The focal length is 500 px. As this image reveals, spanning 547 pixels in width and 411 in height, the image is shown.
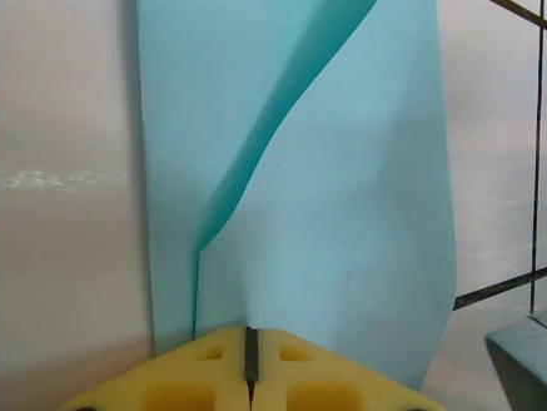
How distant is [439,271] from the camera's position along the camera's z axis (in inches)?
5.98

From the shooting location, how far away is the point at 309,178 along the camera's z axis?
11.0cm

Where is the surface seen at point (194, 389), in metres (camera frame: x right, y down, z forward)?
(-0.011, 0.026, 0.073)

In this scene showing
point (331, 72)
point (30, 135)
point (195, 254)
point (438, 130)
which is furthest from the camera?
point (438, 130)

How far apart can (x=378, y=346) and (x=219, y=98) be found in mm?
79

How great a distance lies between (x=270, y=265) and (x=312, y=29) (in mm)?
52

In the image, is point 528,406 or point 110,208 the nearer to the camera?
point 110,208

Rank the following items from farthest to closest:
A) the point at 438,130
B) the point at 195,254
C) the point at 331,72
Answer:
the point at 438,130 > the point at 331,72 > the point at 195,254

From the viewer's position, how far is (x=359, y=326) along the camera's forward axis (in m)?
0.126

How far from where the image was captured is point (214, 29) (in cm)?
8.9

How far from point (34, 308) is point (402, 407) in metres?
0.053

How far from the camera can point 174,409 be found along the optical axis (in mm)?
75

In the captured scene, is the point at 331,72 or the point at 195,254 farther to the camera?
the point at 331,72

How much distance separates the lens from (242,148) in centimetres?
9.6

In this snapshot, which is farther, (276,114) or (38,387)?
(276,114)

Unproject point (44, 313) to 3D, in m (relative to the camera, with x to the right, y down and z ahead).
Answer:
(-0.034, 0.016, 0.072)

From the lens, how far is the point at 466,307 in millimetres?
167

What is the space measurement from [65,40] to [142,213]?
0.030 m

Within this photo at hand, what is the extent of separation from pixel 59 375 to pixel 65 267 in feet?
0.054

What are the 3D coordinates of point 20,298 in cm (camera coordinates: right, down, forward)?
(-3.6, 1.3, 7.0)

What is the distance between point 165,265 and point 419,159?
8.4 centimetres

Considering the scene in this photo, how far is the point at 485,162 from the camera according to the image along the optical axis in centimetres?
17.0

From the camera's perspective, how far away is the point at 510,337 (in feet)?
0.336
